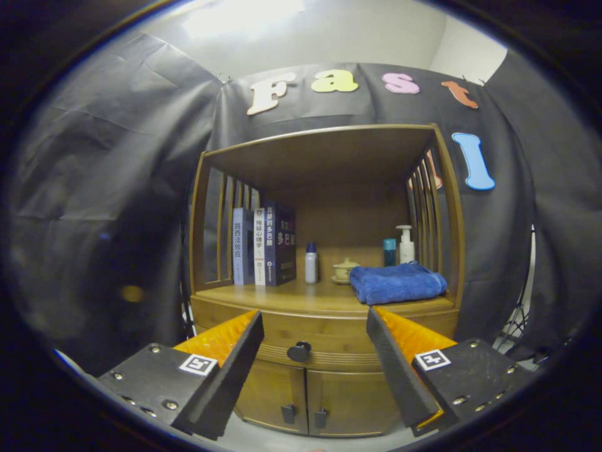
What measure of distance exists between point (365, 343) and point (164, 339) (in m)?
0.771

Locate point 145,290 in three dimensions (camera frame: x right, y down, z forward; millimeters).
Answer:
(-590, 262, 563)

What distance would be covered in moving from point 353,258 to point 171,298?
28.10 inches

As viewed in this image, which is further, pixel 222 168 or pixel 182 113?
pixel 182 113

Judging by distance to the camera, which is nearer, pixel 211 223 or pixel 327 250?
pixel 327 250

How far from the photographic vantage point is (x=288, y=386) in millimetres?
305

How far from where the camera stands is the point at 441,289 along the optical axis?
30.3 centimetres

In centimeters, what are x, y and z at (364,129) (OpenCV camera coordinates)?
(12.2, -22.2, 35.3)

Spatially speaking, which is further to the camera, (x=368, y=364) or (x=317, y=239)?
(x=317, y=239)

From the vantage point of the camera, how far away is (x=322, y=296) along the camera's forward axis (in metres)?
0.425

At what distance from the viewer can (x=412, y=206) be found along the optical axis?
0.585 m

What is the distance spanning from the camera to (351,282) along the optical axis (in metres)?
0.437

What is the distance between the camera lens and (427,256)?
1.461 feet

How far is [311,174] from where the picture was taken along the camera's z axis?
61.6cm

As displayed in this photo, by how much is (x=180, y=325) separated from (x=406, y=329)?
0.874 meters

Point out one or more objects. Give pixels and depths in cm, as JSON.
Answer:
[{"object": "towel", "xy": [397, 282], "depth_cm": 32.6}, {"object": "countertop", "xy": [279, 296], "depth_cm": 43.2}, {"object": "drawer knob", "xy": [298, 351], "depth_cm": 29.2}]

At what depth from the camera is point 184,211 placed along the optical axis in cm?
77.4

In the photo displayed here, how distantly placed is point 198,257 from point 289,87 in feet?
3.325
